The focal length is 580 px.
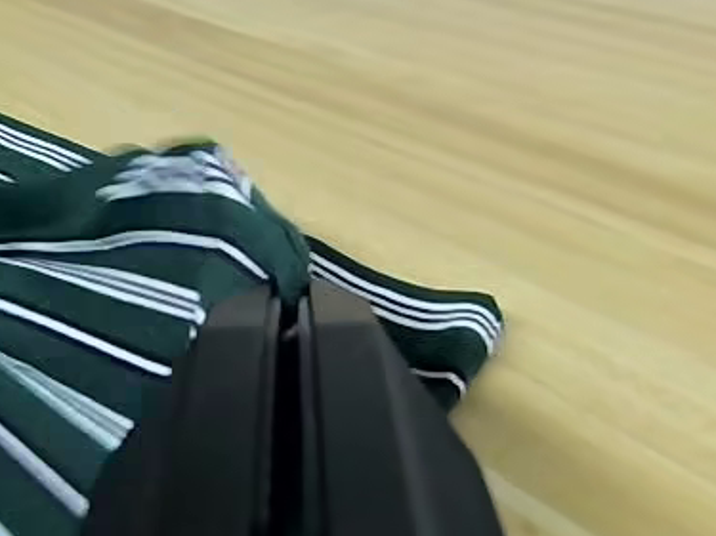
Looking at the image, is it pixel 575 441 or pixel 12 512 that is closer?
pixel 12 512

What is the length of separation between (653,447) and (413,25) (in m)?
0.213

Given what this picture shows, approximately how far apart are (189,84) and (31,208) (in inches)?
4.39

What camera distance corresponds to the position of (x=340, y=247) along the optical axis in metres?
0.183

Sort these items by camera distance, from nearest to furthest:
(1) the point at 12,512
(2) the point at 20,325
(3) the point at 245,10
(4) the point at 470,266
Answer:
(1) the point at 12,512 → (2) the point at 20,325 → (4) the point at 470,266 → (3) the point at 245,10

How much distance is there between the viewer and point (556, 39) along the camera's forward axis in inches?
10.51

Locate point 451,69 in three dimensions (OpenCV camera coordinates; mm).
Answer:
(40, -86, 253)

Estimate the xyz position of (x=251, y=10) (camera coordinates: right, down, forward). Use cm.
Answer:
(-5.7, -13.7, 29.9)

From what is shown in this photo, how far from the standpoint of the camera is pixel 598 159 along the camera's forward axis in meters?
0.209

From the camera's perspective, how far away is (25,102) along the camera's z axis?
0.798 feet

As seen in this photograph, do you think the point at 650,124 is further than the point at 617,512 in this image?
Yes

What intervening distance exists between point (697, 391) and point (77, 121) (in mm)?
235

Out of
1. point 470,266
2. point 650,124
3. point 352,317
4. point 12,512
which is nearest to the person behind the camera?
point 352,317

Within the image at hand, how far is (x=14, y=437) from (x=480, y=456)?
0.347 ft

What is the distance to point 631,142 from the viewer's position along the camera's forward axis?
0.215 metres

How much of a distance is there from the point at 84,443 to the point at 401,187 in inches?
4.97

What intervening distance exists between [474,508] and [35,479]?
3.81 inches

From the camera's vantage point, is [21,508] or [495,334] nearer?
[21,508]

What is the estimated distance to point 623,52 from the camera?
0.257 metres

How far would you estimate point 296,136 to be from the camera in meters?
0.223

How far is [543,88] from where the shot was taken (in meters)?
0.241

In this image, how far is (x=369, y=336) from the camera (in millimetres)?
82

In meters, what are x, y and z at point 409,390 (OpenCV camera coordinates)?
(0.006, 0.015, 0.075)
